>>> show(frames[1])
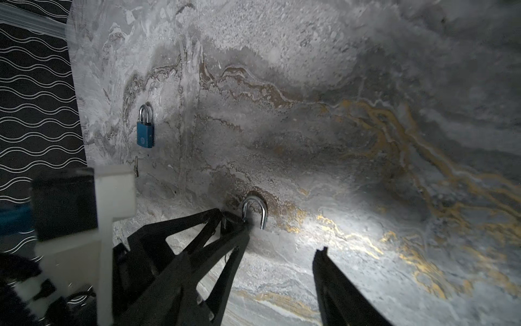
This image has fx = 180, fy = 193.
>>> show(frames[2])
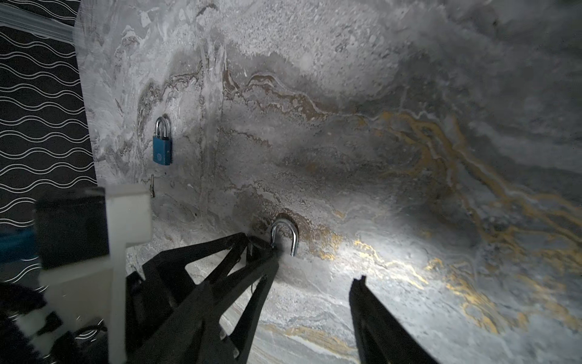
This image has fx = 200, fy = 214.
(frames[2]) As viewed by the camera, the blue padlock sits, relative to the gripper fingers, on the left.
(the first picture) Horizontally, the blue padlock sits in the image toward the left.
